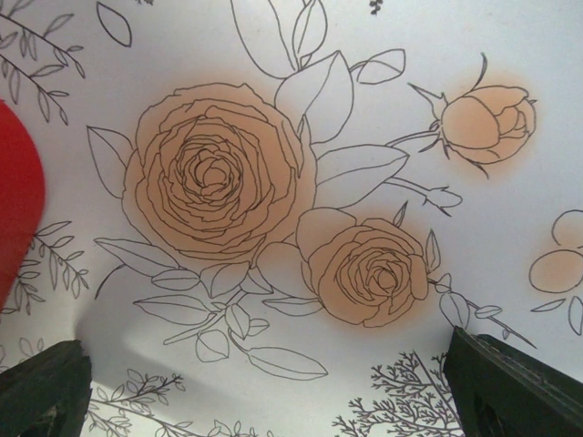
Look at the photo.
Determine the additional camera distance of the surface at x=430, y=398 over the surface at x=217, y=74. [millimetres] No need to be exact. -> roughly 24 mm
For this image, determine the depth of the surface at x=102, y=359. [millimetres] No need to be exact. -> roughly 95 mm
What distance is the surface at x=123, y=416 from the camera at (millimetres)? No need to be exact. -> roughly 100 mm
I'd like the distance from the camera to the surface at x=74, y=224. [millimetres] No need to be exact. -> roughly 85 mm
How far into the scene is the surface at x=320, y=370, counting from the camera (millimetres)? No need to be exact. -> roughly 98 mm
